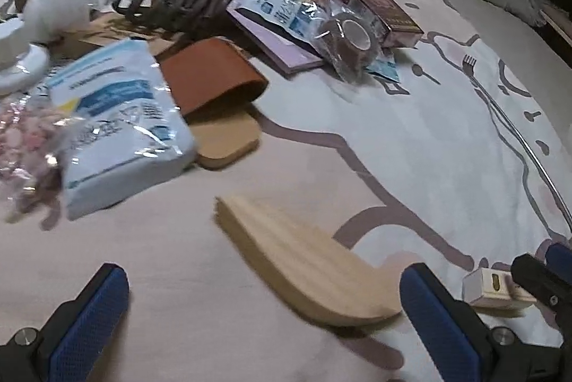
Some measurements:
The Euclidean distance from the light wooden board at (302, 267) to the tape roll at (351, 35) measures 18.2 cm.
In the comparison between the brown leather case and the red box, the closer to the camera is the brown leather case.
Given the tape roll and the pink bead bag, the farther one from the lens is the tape roll.
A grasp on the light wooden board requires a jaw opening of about 3.4 cm.
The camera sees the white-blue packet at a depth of 14.3 cm.
